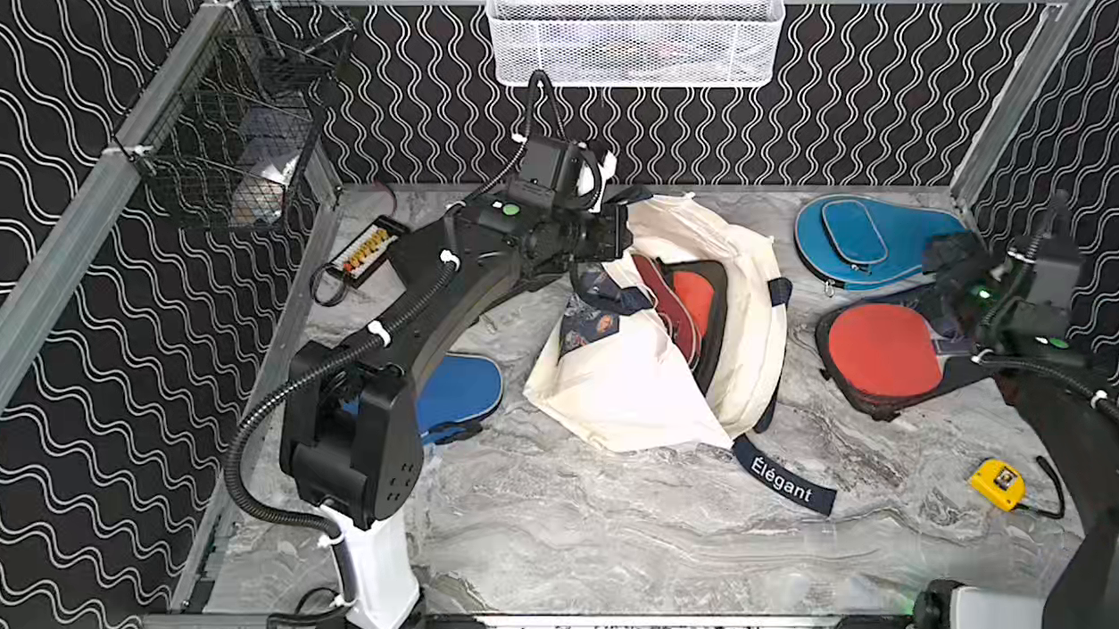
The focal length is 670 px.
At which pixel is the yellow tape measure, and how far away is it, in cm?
(1000, 483), 86.6 cm
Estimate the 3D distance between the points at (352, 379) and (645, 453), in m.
0.50
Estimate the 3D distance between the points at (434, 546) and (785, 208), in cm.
79.4
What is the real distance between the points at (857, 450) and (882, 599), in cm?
18.6
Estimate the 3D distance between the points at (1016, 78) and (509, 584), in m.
1.06
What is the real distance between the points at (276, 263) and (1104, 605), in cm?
111.3
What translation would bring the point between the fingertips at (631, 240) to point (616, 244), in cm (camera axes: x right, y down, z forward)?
-2.1, 0.7, -11.0
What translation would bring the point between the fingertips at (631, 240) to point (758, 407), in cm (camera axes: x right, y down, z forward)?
15.9, 21.2, -3.5
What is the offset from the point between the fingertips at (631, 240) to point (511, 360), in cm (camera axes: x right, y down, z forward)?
-17.7, 17.7, 13.2
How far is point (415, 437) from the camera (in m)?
0.52
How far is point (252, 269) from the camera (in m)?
1.02
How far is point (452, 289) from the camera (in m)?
0.56
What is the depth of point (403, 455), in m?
0.51
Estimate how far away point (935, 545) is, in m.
0.84
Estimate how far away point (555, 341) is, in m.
0.95
